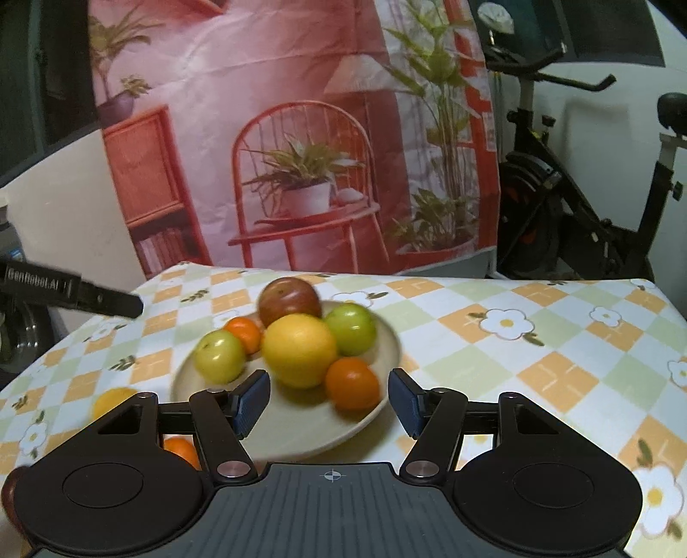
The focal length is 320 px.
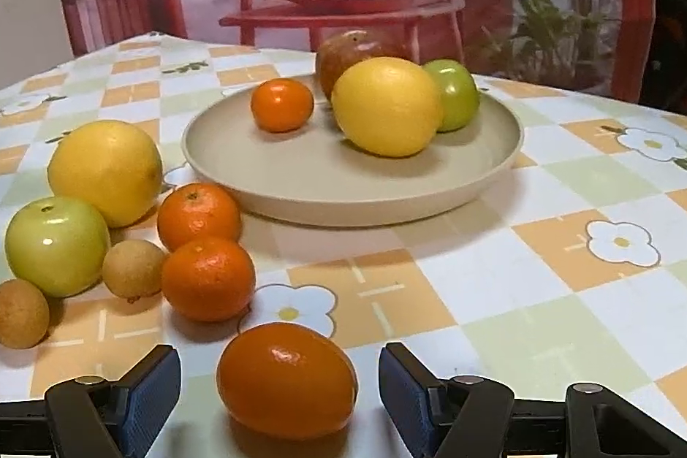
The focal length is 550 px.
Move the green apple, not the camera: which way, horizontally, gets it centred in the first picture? right
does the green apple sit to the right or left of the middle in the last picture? left
